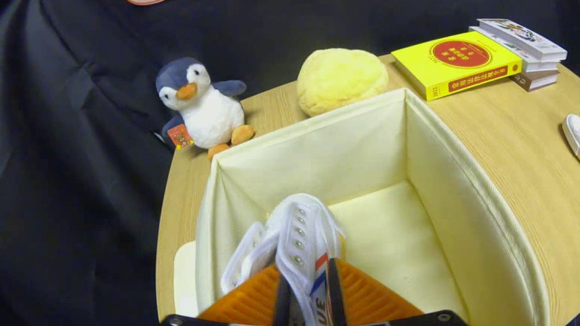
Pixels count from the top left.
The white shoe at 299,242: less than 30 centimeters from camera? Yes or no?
yes
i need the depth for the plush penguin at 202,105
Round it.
Looks like 41 centimeters.
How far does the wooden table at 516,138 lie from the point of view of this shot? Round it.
Roughly 28 centimeters.
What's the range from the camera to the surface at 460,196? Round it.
I'd estimate 15 centimeters.
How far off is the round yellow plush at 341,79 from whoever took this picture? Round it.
35 centimeters.
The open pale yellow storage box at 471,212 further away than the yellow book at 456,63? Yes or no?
no
